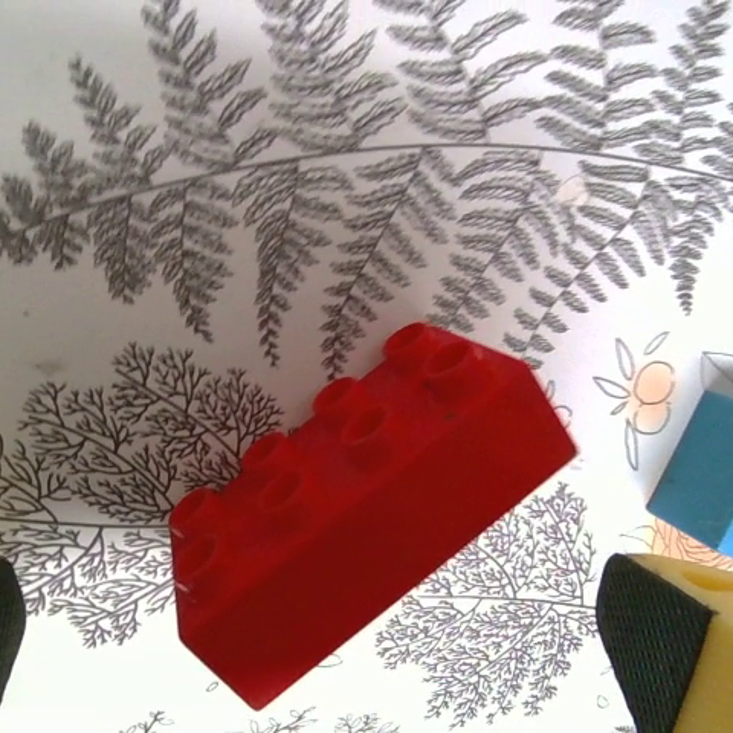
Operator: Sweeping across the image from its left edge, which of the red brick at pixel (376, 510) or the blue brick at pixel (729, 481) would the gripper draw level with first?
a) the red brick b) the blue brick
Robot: a
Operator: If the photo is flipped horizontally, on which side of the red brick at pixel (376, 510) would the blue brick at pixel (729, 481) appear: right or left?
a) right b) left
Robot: b
